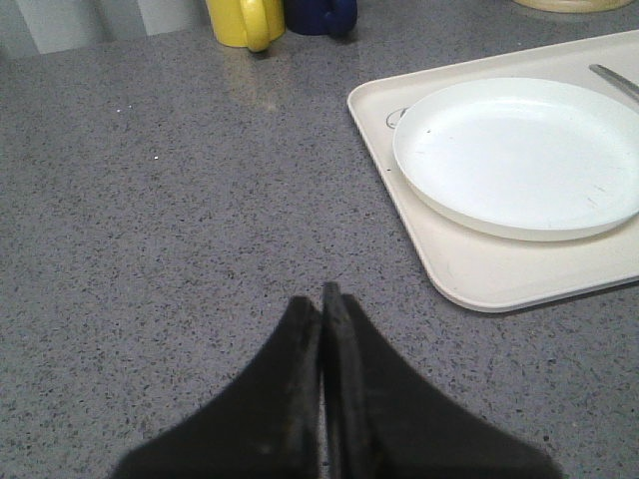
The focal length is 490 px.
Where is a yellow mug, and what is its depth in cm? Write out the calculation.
Pixel: (250, 24)
Edges: (213, 25), (284, 25)
Size in pixels = 284 − 213 = 71 px
True size ≈ 8.2 cm
Distance from the camera = focal length × true size / size in pixels = 490 × 8.2 / 71 = 56.6 cm
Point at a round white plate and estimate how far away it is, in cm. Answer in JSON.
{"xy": [520, 159], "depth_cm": 36.9}
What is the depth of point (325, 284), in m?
0.30
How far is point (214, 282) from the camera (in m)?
0.32
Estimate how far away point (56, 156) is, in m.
0.44
